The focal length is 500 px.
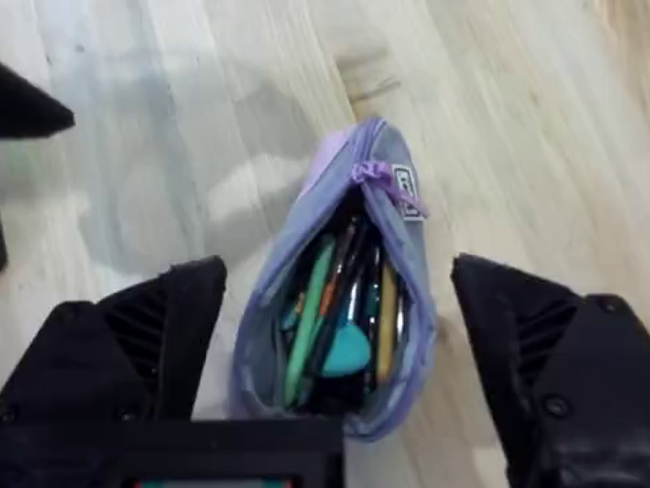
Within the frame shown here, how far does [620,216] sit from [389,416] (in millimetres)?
246

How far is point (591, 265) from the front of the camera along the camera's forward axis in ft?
1.216

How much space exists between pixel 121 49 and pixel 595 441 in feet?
1.421

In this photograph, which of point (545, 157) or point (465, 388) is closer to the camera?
point (465, 388)

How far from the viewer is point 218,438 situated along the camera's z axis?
105 millimetres

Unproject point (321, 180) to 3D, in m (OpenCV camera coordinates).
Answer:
(-0.002, -0.042, 0.326)

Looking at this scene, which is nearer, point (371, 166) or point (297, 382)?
point (371, 166)

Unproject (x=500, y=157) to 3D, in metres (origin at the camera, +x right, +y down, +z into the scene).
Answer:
(0.139, -0.069, 0.390)

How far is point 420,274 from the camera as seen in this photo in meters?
0.287

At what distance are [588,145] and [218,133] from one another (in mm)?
296

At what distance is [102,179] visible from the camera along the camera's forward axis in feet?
1.284

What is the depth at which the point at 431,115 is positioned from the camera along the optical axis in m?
0.398

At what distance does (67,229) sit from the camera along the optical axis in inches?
15.11

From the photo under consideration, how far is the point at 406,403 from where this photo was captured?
0.917 feet

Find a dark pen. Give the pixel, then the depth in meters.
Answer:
[352, 288], 0.337 meters

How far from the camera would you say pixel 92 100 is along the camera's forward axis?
1.329ft

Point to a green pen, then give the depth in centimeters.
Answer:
(310,315), 32.4 centimeters

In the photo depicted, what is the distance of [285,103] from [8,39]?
0.240 meters

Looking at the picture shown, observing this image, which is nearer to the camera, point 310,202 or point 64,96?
point 310,202
